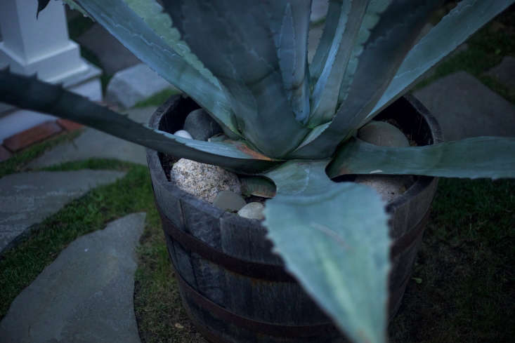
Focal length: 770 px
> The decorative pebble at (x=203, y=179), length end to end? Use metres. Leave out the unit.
0.154
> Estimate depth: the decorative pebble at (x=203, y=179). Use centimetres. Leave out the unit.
163.4
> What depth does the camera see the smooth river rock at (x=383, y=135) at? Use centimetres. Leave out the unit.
169.3
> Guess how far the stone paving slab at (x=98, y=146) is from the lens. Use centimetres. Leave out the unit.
238.2
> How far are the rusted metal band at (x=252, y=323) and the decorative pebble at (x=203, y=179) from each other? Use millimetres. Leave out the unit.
320
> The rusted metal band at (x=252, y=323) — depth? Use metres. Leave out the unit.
1.554
